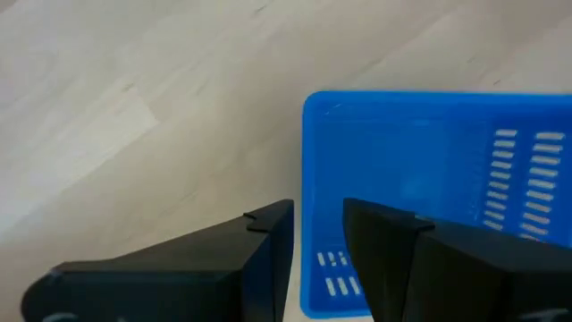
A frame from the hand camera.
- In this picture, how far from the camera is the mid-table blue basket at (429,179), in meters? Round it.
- It's about 0.22 meters away.
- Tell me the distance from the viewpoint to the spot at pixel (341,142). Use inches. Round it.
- Around 8 inches.
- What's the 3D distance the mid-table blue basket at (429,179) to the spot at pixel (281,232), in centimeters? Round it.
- Roughly 18 centimeters.
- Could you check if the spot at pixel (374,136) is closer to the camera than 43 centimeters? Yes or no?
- yes
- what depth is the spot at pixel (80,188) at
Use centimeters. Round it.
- Its depth is about 18 centimeters.
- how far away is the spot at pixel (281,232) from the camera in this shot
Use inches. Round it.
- I'd say 3 inches.
